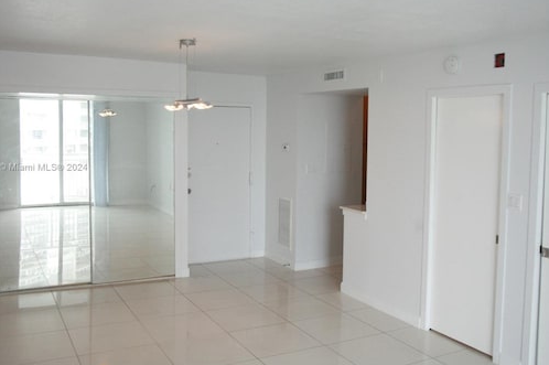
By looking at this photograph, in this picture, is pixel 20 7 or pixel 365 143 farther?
pixel 365 143

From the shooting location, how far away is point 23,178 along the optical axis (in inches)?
236

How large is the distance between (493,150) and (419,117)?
2.90 feet

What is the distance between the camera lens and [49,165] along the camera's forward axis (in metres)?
6.12

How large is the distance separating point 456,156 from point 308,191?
277 centimetres

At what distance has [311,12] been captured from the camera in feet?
11.7

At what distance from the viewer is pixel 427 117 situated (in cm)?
489

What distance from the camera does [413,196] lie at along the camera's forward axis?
510cm

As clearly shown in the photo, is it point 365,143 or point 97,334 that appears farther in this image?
point 365,143

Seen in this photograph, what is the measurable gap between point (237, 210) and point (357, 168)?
1847mm

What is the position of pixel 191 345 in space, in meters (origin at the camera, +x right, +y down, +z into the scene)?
(-0.72, 1.41, 4.62)

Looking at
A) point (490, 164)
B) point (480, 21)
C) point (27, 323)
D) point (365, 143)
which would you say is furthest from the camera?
point (365, 143)

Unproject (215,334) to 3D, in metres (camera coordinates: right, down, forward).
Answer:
(-0.54, 1.39, 4.87)

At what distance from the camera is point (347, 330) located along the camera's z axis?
5.03 m

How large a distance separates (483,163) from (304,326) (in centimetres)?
227

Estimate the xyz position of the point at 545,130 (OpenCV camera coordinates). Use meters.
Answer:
(2.05, -0.39, 3.88)

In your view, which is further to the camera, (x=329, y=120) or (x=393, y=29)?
(x=329, y=120)

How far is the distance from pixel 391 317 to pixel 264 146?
334 centimetres

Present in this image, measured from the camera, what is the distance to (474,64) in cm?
440

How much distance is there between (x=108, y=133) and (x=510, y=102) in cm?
449

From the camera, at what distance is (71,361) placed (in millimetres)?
4306

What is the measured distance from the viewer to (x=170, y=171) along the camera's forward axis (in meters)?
6.63

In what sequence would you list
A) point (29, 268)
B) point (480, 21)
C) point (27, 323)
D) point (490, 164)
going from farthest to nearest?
point (29, 268) → point (27, 323) → point (490, 164) → point (480, 21)
